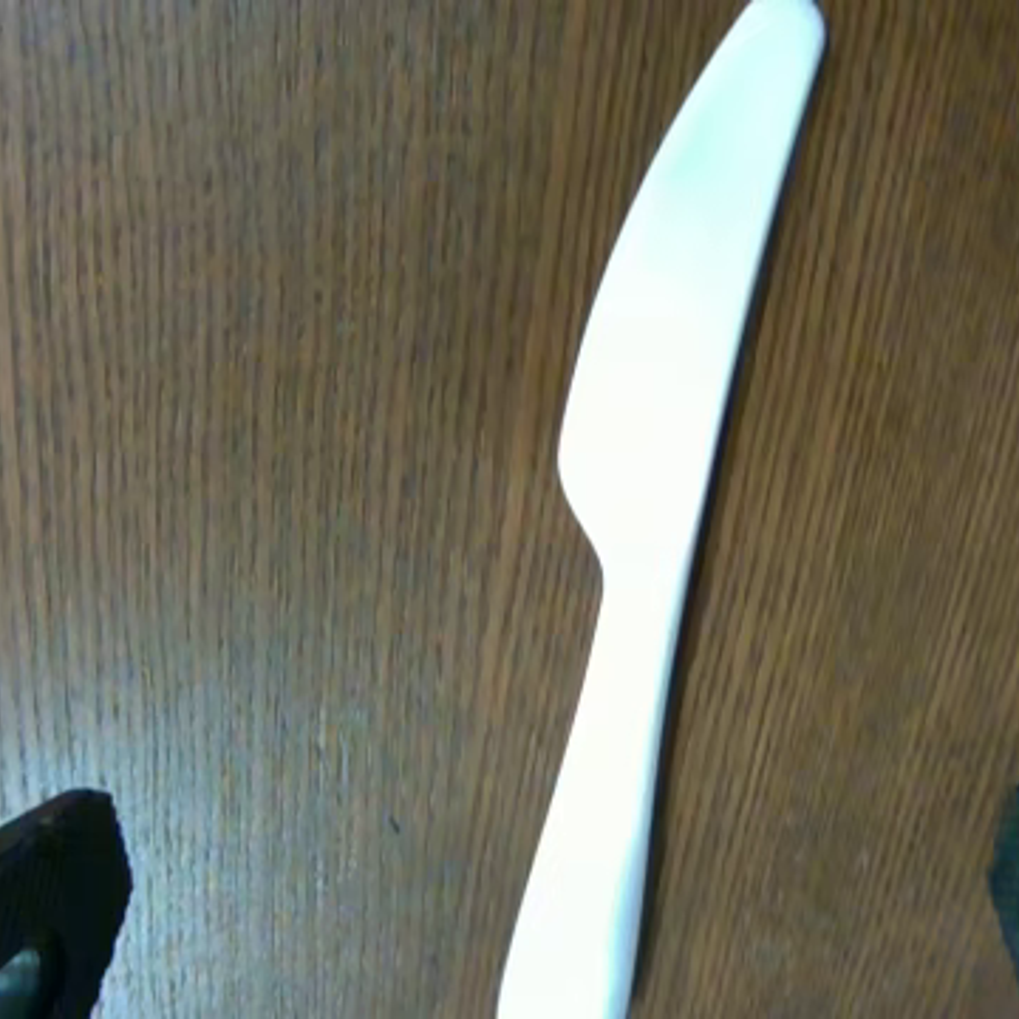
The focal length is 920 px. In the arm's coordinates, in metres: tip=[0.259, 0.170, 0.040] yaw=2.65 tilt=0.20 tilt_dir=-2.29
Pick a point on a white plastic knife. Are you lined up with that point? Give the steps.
White plastic knife: at (646, 510)
Where the gripper would land: (544, 640)
Gap right in the picture ≈ 0.015 m
Gap up in the picture ≈ 0.023 m
Picture right, in the arm's axes = (cos(yaw), sin(yaw)) = (cos(2.65), sin(2.65)) = (-0.882, 0.472)
Picture up, in the arm's axes = (-sin(yaw), cos(yaw)) = (-0.472, -0.882)
Move = gap right × picture right + gap up × picture up = 0.015 × (-0.882, 0.472) + 0.023 × (-0.472, -0.882) = (-0.024, -0.013) m
Target = tip + move = (0.259, 0.170) + (-0.024, -0.013) = (0.235, 0.157) m
Length of the move = √((-0.024)² + (-0.013)²) = 0.027 m
Lined up (within 0.02 m)? 0.027 ≥ 0.02, so no
